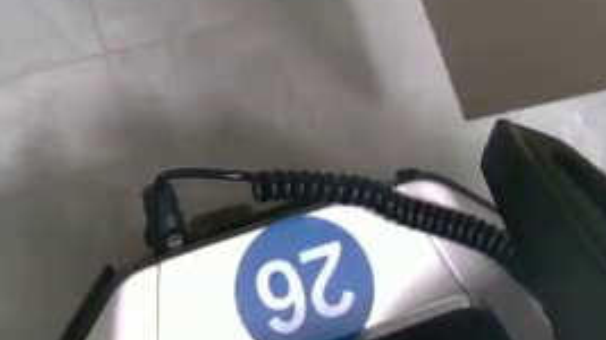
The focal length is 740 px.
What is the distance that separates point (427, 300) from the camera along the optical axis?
541 mm

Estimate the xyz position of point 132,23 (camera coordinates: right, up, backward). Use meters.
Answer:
(-0.171, 0.147, -0.729)

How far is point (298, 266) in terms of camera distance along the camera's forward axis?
50.6cm

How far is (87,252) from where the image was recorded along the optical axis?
27.77 inches

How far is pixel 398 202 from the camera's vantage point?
0.527m

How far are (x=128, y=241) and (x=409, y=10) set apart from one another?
0.389 meters

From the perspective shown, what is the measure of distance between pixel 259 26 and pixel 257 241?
0.340 metres

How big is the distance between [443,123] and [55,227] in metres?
0.425

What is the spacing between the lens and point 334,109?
797mm

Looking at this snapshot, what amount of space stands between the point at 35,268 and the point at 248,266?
0.972 ft

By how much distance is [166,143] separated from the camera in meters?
0.735

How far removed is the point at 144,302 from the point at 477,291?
0.779 ft

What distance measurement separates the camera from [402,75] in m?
0.827

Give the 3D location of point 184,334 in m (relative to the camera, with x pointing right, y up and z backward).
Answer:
(-0.078, -0.108, -0.479)

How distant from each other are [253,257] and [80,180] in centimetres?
28.2

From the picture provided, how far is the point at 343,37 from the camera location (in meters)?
0.805

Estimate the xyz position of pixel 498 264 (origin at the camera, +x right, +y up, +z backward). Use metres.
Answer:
(0.134, -0.067, -0.558)

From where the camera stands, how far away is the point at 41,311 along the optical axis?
2.259 ft
